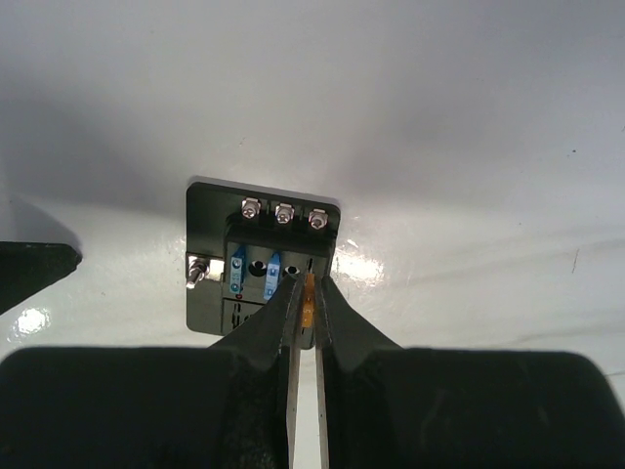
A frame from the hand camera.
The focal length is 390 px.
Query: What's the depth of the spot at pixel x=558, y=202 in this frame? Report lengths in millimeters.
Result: Around 171 mm.
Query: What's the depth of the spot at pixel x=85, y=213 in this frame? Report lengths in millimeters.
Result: Around 189 mm.
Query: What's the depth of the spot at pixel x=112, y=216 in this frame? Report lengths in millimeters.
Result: Around 189 mm.
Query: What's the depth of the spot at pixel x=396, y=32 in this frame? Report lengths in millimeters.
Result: Around 144 mm.
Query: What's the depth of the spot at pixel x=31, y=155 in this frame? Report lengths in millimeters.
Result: Around 177 mm.
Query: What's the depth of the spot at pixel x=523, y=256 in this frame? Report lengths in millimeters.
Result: Around 184 mm.
